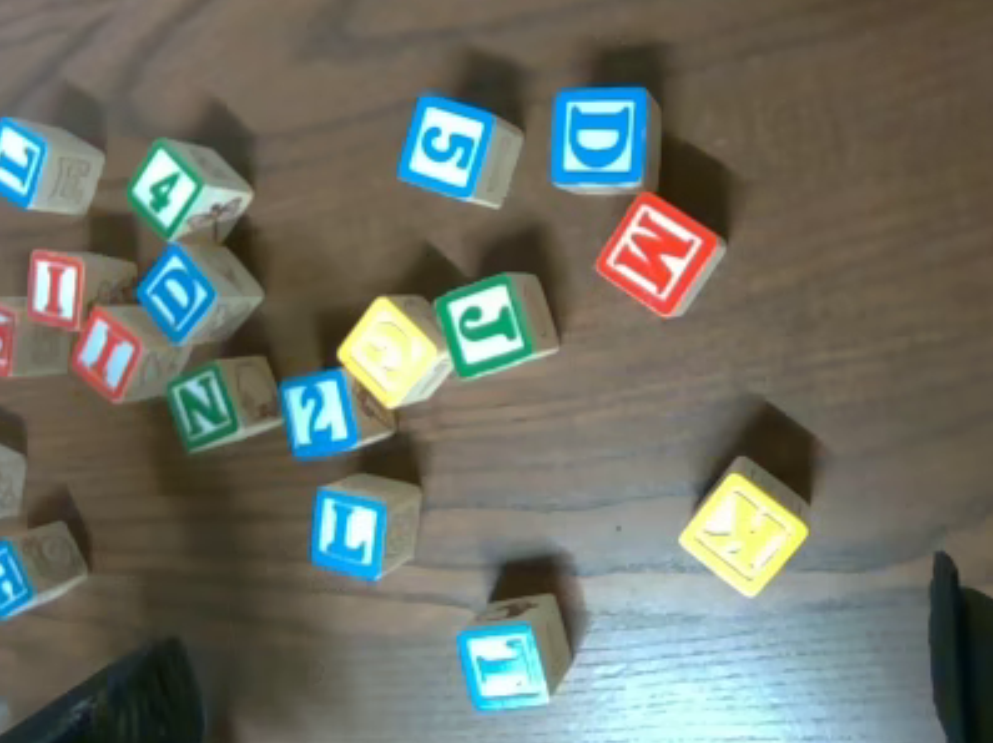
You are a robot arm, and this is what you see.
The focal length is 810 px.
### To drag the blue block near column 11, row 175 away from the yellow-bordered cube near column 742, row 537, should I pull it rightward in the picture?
No

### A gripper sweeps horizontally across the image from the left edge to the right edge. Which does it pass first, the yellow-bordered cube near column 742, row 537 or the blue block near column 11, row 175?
The blue block

